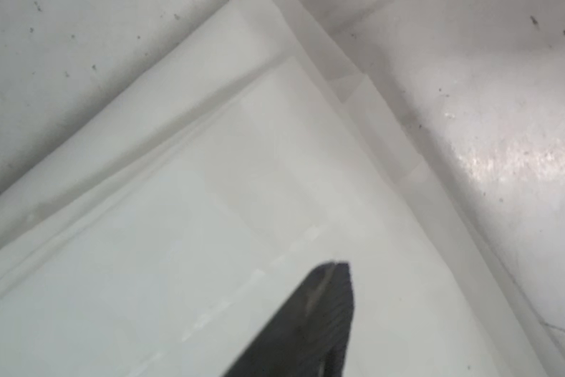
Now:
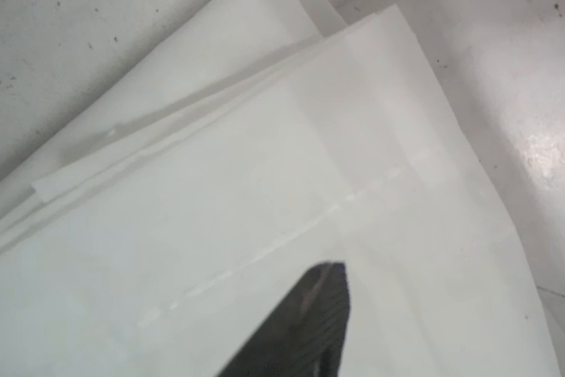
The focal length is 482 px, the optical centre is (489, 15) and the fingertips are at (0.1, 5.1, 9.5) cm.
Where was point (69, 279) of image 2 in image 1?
[47, 325]
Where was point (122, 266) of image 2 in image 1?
[103, 313]
